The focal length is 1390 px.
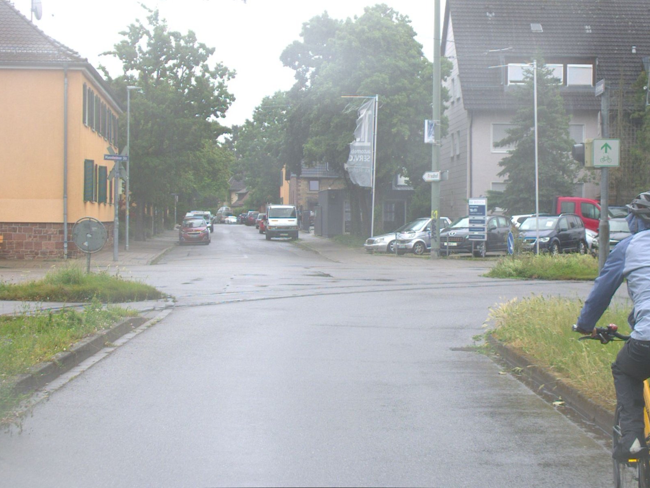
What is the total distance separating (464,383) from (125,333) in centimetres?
489

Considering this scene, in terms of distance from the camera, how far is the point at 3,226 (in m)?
48.0

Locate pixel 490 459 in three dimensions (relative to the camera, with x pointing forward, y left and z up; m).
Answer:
(9.11, -1.08, -1.40)

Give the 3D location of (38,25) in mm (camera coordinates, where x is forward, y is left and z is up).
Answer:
(49096, 10126, 7684)

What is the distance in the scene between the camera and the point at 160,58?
2928 inches

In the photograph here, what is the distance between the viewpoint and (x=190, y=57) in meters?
72.5

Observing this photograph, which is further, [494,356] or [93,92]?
[93,92]

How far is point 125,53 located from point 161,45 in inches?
95.1

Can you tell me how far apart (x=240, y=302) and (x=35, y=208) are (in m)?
25.3

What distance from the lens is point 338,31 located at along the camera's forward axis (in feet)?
234

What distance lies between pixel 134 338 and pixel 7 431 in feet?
23.7

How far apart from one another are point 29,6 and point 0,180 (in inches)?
257

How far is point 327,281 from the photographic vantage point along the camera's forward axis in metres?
31.9

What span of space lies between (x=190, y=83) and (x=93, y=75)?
25.5 metres

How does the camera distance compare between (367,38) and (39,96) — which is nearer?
(39,96)

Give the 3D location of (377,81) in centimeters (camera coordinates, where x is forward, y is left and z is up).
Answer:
(6420, -240, 742)

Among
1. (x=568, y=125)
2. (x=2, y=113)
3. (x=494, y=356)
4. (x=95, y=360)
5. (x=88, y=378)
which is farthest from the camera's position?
(x=568, y=125)

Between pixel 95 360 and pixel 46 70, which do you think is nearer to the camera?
pixel 95 360

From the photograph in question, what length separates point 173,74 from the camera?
245 feet

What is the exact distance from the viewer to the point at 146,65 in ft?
247

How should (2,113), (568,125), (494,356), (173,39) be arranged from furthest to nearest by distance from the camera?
1. (173,39)
2. (568,125)
3. (2,113)
4. (494,356)

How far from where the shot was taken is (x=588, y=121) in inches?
2721

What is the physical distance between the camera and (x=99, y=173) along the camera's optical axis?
49959 mm
